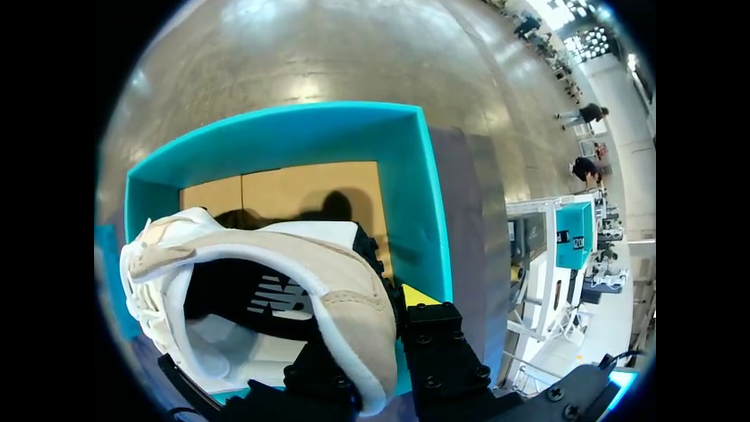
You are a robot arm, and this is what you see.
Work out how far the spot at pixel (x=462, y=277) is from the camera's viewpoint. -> 12.7 in
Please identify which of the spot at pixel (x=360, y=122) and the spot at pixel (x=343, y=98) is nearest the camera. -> the spot at pixel (x=360, y=122)
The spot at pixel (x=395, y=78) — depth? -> 48.5 in
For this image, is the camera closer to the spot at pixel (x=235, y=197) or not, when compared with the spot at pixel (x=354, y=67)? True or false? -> true
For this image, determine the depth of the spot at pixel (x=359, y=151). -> 9.3 in
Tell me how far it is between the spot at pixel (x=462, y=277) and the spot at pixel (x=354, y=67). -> 60.4 in
